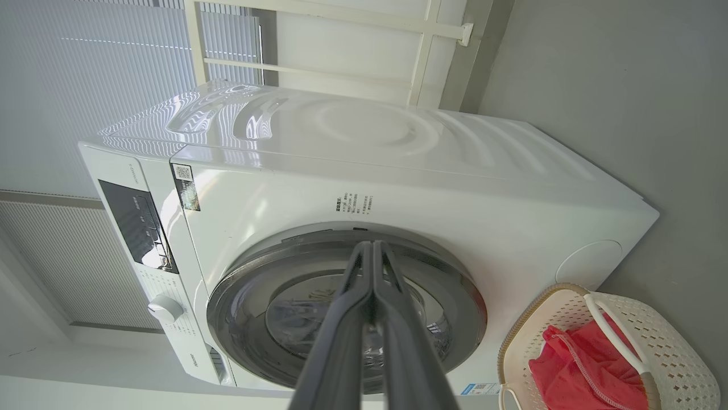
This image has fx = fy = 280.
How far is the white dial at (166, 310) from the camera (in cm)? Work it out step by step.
True size ≈ 5.4 cm
Edge pixels: (154, 298), (175, 319)
Size in pixels = sqrt((175 - 154)^2 + (319 - 298)^2) = 30 px
Depth = focal length * true size / size in pixels = 280 * 5.4 / 30 = 50.4 cm
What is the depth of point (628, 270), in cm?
46.4
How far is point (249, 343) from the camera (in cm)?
51.4
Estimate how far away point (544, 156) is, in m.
0.54
